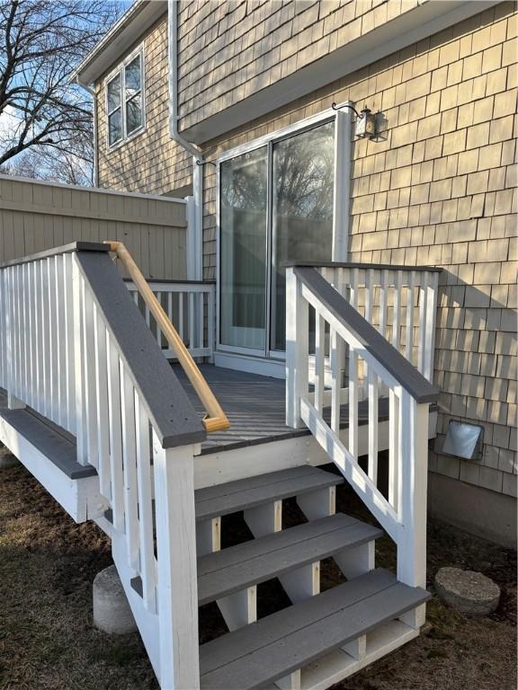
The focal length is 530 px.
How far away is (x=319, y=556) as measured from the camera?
2.27 metres

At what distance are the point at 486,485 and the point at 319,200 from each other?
2.41m

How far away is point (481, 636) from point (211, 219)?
444 cm

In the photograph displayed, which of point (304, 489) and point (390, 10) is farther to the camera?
point (390, 10)

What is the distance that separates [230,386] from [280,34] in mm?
2759

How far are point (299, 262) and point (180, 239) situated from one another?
11.5ft

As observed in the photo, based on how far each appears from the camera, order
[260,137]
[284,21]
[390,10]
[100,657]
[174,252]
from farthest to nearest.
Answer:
[174,252] → [260,137] → [284,21] → [390,10] → [100,657]

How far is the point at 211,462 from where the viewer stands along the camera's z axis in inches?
101

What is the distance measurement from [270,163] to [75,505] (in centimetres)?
343

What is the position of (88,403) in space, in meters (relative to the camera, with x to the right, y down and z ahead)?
(-0.67, 0.23, 2.07)

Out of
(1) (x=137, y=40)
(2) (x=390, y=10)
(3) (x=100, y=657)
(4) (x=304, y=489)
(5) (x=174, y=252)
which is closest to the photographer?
(3) (x=100, y=657)

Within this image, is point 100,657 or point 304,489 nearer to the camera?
point 100,657

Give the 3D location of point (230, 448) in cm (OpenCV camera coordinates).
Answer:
(-14, 51, 260)

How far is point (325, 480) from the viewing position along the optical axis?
266 centimetres

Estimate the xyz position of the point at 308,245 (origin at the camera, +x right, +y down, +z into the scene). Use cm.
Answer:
(40, -82, 432)

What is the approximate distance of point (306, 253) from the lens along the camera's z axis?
171 inches

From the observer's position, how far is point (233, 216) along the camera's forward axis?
17.2ft

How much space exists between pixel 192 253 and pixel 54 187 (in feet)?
5.09

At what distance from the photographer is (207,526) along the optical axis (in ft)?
7.55

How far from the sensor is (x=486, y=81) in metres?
3.02

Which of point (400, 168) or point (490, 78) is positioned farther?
point (400, 168)

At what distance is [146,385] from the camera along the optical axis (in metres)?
1.71

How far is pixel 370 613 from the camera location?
6.98 feet
